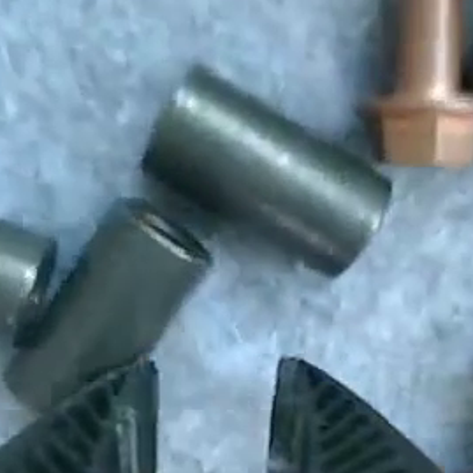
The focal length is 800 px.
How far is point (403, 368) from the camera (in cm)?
13.4
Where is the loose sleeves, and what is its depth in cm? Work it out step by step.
Location: (266, 171)
Edge pixels: (161, 113), (372, 233)
Size in pixels = sqrt((372 - 161)^2 + (233 - 113)^2) = 243 px
Actual size: about 3.5 cm
Depth = focal length * actual size / size in pixels = 800 * 3.5 / 243 = 11.5 cm
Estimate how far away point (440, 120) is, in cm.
11.3
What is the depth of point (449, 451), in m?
0.135
